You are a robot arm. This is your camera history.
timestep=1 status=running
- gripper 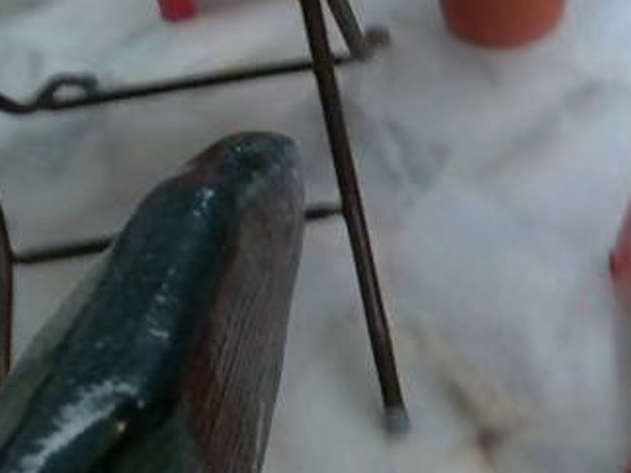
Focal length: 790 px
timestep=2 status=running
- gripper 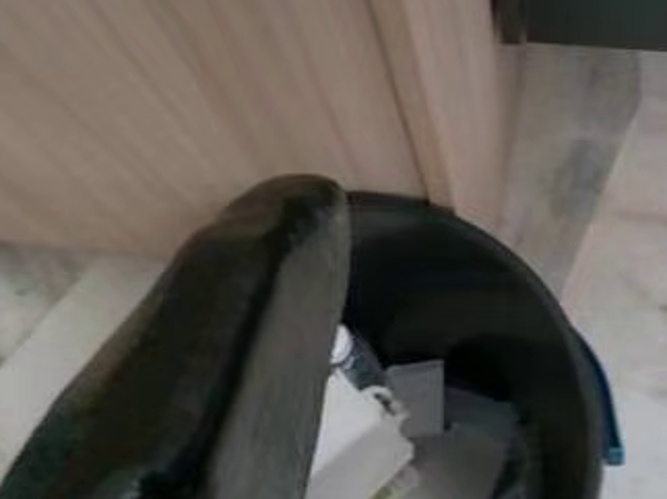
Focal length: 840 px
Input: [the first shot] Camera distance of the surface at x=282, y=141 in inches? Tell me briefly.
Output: 3.7 in, roughly.
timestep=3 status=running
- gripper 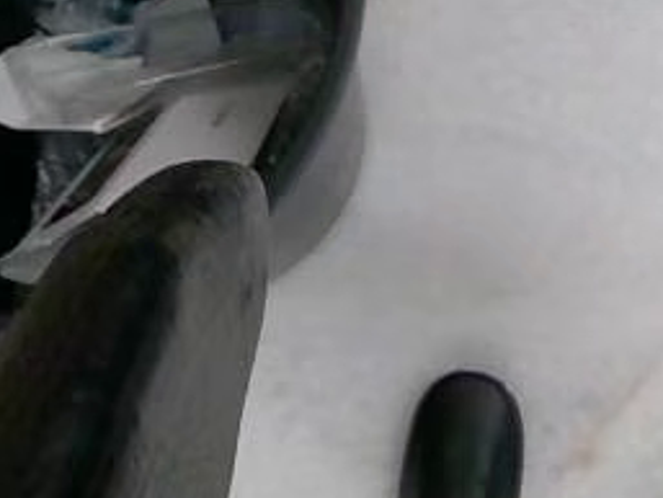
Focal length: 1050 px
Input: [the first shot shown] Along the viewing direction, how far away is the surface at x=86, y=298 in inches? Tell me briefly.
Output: Roughly 2.6 in.
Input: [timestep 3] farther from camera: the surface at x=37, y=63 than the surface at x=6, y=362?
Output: Yes
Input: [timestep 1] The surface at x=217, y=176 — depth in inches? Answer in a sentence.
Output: The surface at x=217, y=176 sits about 3.0 in away.
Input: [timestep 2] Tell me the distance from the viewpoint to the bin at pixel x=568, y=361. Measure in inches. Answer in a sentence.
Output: That's 18.9 in.
